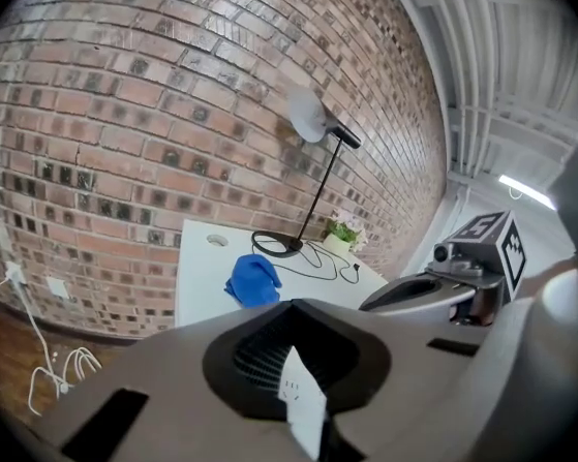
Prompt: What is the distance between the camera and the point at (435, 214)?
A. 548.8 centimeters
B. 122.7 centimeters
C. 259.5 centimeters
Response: C.

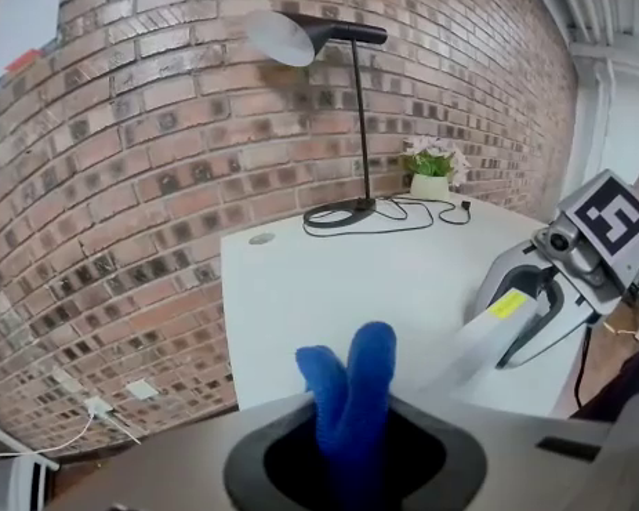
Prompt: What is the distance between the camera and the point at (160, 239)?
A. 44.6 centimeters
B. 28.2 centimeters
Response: A.

